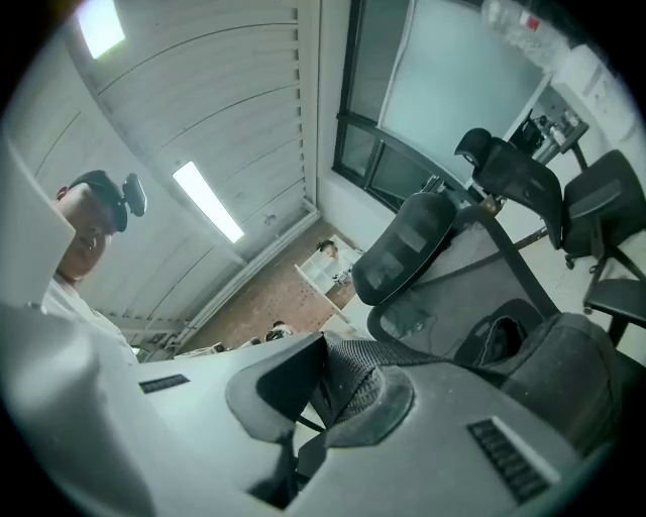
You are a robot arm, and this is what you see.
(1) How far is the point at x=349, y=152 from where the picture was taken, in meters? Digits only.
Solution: 2.21
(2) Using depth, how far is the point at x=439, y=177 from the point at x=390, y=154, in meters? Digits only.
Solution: 0.71
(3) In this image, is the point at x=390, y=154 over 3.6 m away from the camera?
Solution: No.
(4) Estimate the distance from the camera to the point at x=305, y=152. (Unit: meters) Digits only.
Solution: 2.15
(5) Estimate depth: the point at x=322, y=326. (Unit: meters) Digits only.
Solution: 2.65
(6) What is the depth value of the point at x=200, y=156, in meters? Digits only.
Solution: 1.12
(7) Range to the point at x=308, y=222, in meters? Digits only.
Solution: 3.13
